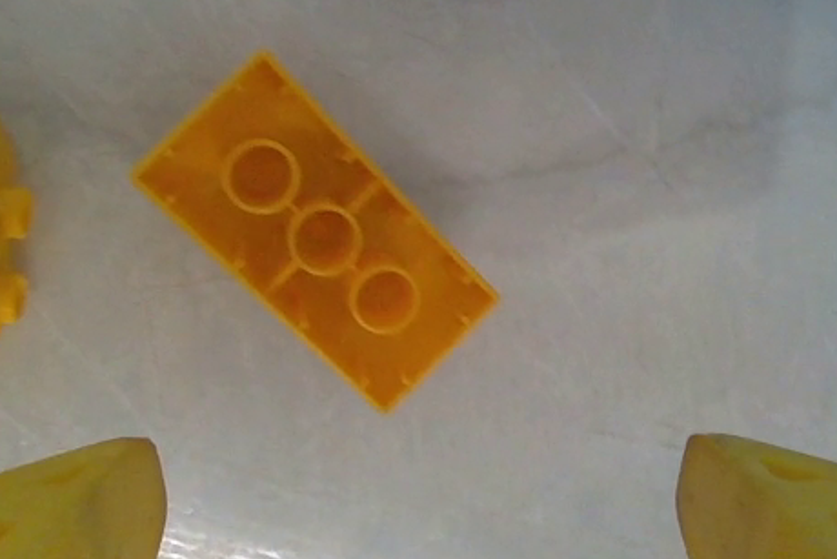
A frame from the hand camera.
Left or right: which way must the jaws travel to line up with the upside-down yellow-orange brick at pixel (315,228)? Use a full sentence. For alignment with the upside-down yellow-orange brick at pixel (315,228), the direction of travel is left.
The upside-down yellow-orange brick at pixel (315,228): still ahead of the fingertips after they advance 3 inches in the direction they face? No
